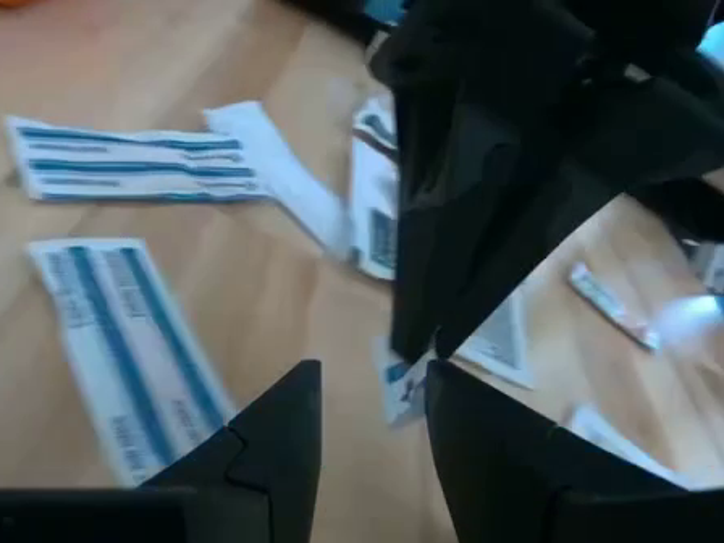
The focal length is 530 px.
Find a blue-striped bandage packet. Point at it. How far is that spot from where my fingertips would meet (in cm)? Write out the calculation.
Where the fingertips would meet: at (378, 387), depth: about 11.0 cm
Blue-striped bandage packet: at (79, 164), depth: about 17.7 cm
Ahead = object depth - fingertip depth = 17.7 - 11.0 = 6.7 cm
Right of the fingertips: about -9.5 cm
Down from the fingertips: about -6.4 cm
Distance = sqrt(ahead^2 + right^2 + down^2) = sqrt(6.7^2 + (-9.5)^2 + (-6.4)^2) = 13.3 cm
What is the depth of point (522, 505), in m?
0.066
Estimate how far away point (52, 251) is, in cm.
14.9
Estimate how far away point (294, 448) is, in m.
0.071
